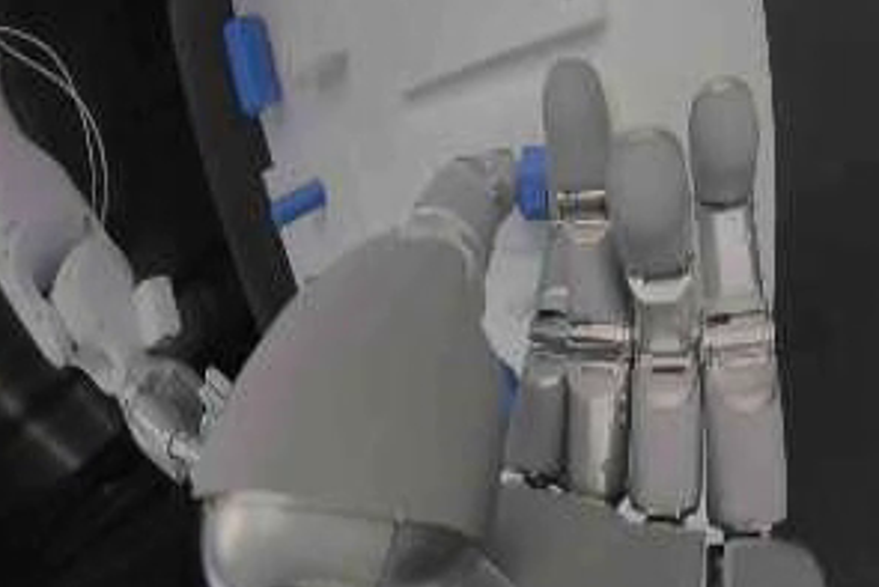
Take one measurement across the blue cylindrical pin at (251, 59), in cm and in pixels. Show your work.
Actual size ≈ 6.1 cm
Opposite edges: (243, 19), (261, 110)
Size in pixels = √((261 - 243)² + (110 - 19)²) = 93 px
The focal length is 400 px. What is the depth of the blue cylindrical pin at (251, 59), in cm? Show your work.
Distance = focal length × actual size / size in pixels = 400 × 6.1 / 93 = 26.2 cm
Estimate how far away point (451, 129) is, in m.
0.18
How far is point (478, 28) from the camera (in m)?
0.15
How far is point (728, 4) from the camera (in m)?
0.10
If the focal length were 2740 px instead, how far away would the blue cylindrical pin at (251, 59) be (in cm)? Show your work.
Distance = focal length × actual size / size in pixels = 2740 × 6.1 / 93 = 179.7 cm
